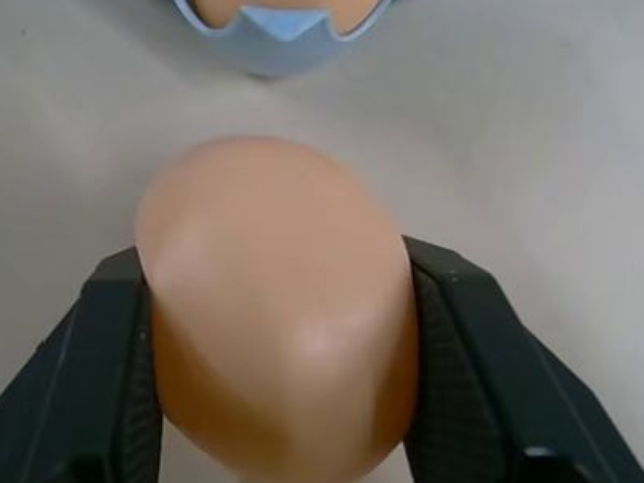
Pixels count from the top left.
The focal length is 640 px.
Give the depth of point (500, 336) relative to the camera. 70 mm
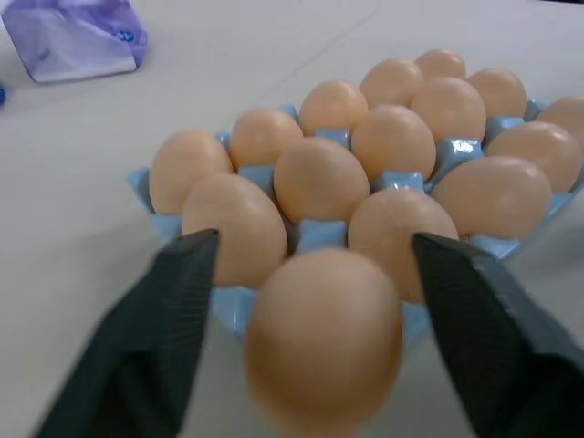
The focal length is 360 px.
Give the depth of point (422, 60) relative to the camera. 224 mm
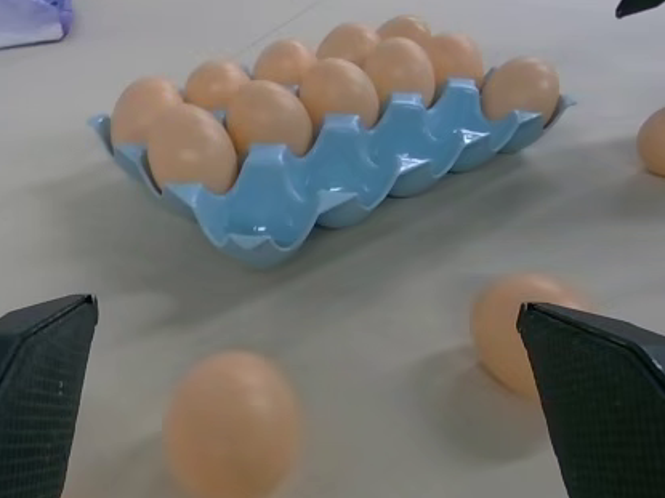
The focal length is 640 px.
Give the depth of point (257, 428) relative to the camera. 167 mm
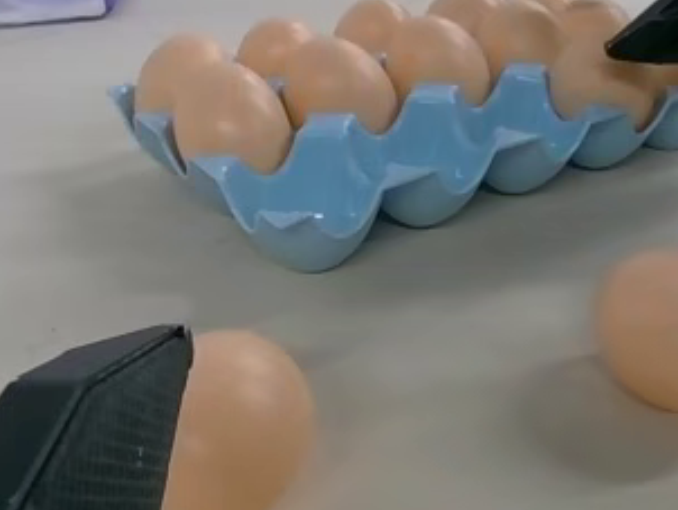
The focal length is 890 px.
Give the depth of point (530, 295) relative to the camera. 277 mm
